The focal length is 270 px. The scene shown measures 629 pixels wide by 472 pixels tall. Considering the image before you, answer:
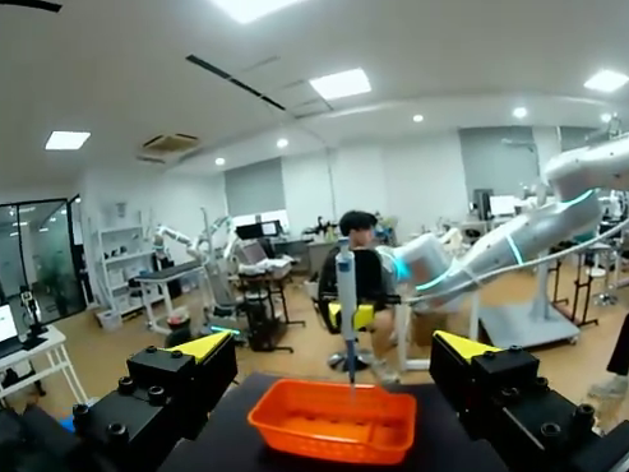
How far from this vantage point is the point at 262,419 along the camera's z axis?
439 mm

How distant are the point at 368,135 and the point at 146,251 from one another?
455.0 centimetres

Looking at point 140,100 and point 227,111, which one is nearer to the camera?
point 140,100

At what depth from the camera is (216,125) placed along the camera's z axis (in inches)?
133.68

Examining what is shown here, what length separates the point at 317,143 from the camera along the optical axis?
492.3 cm

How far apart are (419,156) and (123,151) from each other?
5122 millimetres

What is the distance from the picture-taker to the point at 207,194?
596.2cm

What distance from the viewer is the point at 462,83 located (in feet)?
8.651

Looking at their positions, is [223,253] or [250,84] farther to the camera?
[223,253]

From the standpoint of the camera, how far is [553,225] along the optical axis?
393 millimetres

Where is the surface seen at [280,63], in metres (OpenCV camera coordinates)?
(-0.343, -1.603, 2.137)

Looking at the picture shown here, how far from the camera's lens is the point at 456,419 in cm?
40.1

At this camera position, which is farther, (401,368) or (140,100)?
(140,100)

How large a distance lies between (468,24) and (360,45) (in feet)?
3.271

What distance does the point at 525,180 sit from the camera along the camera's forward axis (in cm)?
403.4

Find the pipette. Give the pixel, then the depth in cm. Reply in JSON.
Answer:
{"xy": [346, 301], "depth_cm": 36.2}

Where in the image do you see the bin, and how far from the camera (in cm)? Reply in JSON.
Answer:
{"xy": [294, 421], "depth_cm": 49.5}

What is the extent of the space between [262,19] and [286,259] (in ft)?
7.026

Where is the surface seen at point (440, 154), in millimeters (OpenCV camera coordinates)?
(2363, -1538, 4557)
